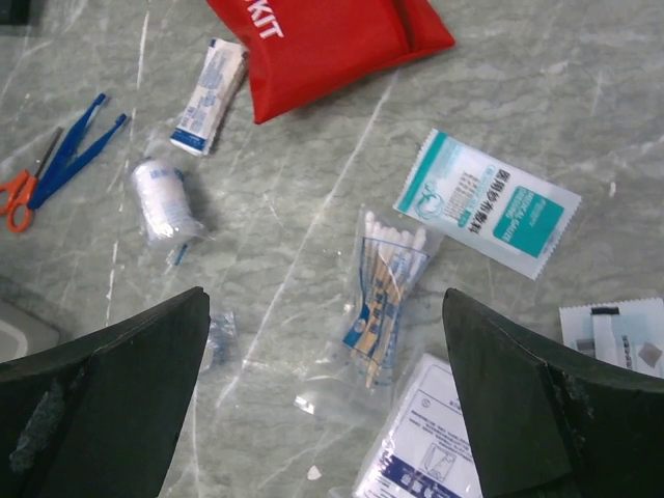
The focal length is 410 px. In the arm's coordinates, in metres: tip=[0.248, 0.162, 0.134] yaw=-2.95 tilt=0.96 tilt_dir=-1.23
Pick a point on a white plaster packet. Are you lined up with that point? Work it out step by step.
White plaster packet: pixel (490, 204)
Where the gripper would land if lowered straight down: (370, 288)
Gap right in the picture ≈ 0.074 m
Gap up in the picture ≈ 0.052 m
Picture right, in the arm's axes = (cos(yaw), sin(yaw)) = (cos(-2.95), sin(-2.95)) = (-0.982, -0.190)
Picture up, in the arm's axes = (-sin(yaw), cos(yaw)) = (0.190, -0.982)
Move = gap right × picture right + gap up × picture up = 0.074 × (-0.982, -0.190) + 0.052 × (0.190, -0.982) = (-0.063, -0.065) m
New position = tip + move = (0.248, 0.162) + (-0.063, -0.065) = (0.185, 0.097) m
Distance to move = √((-0.063)² + (-0.065)²) = 0.091 m
Lined up (within 0.02 m)? 0.091 ≥ 0.02, so no
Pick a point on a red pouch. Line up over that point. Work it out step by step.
Red pouch: pixel (309, 47)
Where the gripper would land if lowered straight down: (370, 288)
Gap right in the picture ≈ -0.031 m
Gap up in the picture ≈ 0.145 m
Picture right, in the arm's axes = (cos(yaw), sin(yaw)) = (cos(-2.95), sin(-2.95)) = (-0.982, -0.190)
Picture up, in the arm's axes = (-sin(yaw), cos(yaw)) = (0.190, -0.982)
Move = gap right × picture right + gap up × picture up = -0.031 × (-0.982, -0.190) + 0.145 × (0.190, -0.982) = (0.058, -0.136) m
New position = tip + move = (0.248, 0.162) + (0.058, -0.136) = (0.306, 0.026) m
Distance to move = √(0.058² + (-0.136)²) = 0.148 m
Lined up already (within 0.02 m)? 0.148 ≥ 0.02, so no
